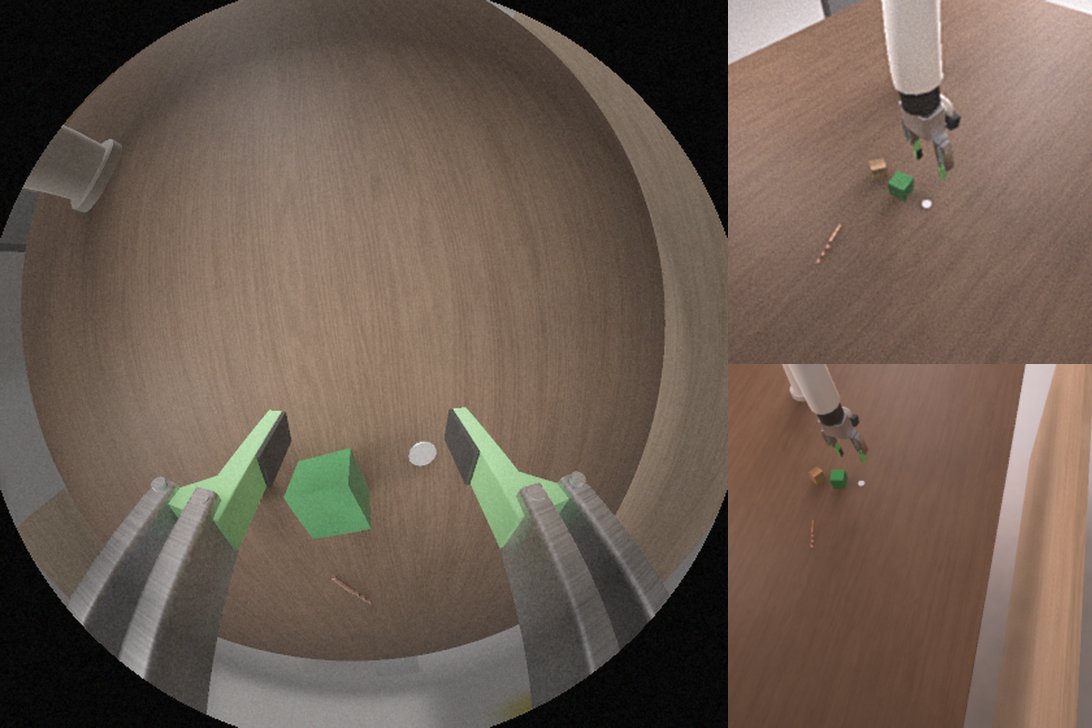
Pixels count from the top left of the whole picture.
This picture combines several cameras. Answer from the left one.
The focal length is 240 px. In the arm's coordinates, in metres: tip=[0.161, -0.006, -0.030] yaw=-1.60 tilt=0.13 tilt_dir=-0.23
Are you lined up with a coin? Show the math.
Coin: pixel (421, 452)
Spot straight below the gripper: (365, 390)
Offset right in the picture ≈ 0.034 m
Offset up in the picture ≈ -0.041 m
Picture right, in the arm's axes = (cos(yaw), sin(yaw)) = (cos(-1.60), sin(-1.60)) = (-0.029, -1.000)
Picture up, in the arm's axes = (-sin(yaw), cos(yaw)) = (1.000, -0.029)
Move = offset right * picture right + offset up * picture up = 0.034 * (-0.029, -1.000) + (-0.041) * (1.000, -0.029) = (-0.042, -0.033) m
Target = tip + move = (0.161, -0.006) + (-0.042, -0.033) = (0.119, -0.039) m
Distance to move = sqrt((-0.042)^2 + (-0.033)^2) = 0.053 m
Lined up (within 0.02 m)? 0.053 >= 0.02, so no
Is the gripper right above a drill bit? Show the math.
Drill bit: pixel (350, 588)
Spot straight below the gripper: (365, 390)
Offset right in the picture ≈ -0.018 m
Offset up in the picture ≈ -0.219 m
Picture right, in the arm's axes = (cos(yaw), sin(yaw)) = (cos(-1.60), sin(-1.60)) = (-0.029, -1.000)
Picture up, in the arm's axes = (-sin(yaw), cos(yaw)) = (1.000, -0.029)
Move = offset right * picture right + offset up * picture up = -0.018 * (-0.029, -1.000) + (-0.219) * (1.000, -0.029) = (-0.218, 0.024) m
Target = tip + move = (0.161, -0.006) + (-0.218, 0.024) = (-0.057, 0.018) m
Distance to move = sqrt((-0.218)^2 + 0.024^2) = 0.219 m
Lined up (within 0.02 m)? 0.219 >= 0.02, so no
